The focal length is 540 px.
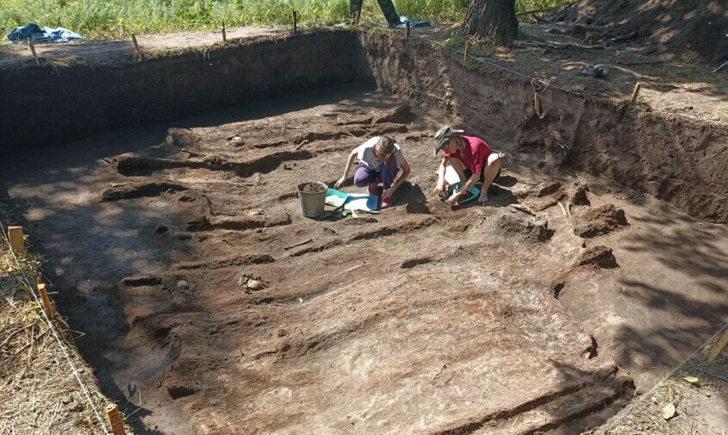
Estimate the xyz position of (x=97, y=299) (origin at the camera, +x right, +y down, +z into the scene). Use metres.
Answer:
(-2.47, 0.76, 5.06)

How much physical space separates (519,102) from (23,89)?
726cm

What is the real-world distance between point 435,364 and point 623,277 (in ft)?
7.59

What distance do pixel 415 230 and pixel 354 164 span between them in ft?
6.89

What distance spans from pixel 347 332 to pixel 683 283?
3.25 m

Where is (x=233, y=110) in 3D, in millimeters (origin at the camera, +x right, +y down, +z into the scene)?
(-2361, -1926, 9820)

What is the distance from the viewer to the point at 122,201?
6.75 m

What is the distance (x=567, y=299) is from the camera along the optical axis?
5082mm

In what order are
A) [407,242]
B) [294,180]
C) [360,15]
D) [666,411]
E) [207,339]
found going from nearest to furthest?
[666,411] → [207,339] → [407,242] → [294,180] → [360,15]

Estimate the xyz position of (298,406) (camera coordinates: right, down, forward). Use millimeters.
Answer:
(-475, 1368, 3949)

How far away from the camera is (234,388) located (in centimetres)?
410

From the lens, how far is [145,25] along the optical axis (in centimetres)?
1044

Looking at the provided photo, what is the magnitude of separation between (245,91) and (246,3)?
8.28 ft

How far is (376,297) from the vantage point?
490cm

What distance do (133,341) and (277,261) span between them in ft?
5.32

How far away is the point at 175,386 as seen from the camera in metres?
3.98

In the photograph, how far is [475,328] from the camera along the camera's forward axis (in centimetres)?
457

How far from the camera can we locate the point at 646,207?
21.1 feet

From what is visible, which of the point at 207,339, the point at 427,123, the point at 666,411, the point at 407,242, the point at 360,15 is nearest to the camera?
the point at 666,411

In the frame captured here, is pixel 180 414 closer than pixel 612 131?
Yes

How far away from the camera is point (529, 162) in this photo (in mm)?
7566

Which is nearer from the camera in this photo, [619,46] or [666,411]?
[666,411]

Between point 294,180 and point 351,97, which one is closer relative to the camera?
point 294,180
